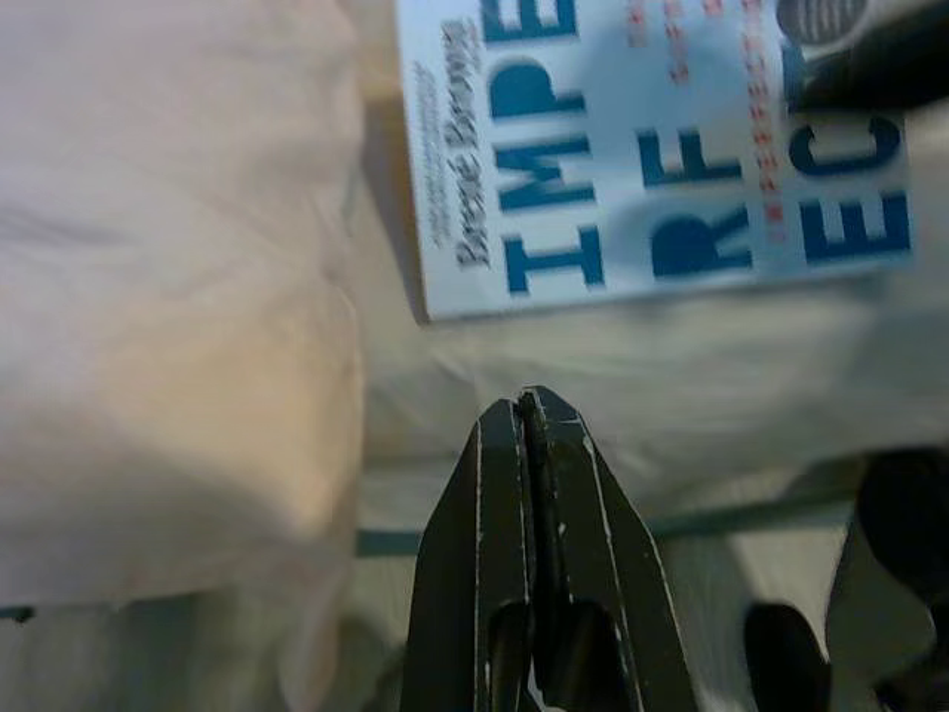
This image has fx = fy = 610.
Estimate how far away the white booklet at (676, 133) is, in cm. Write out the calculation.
Physical size ~ 17.8 cm
Edge pixels: (410, 160), (865, 114)
Size in pixels = sqrt((865 - 410)**2 + (160 - 114)**2) = 457 px
Distance from the camera = focal length * physical size / size in pixels = 610 * 17.8 / 457 = 23.8 cm
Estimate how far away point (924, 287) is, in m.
0.242
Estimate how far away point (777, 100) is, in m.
0.238
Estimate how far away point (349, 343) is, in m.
0.194
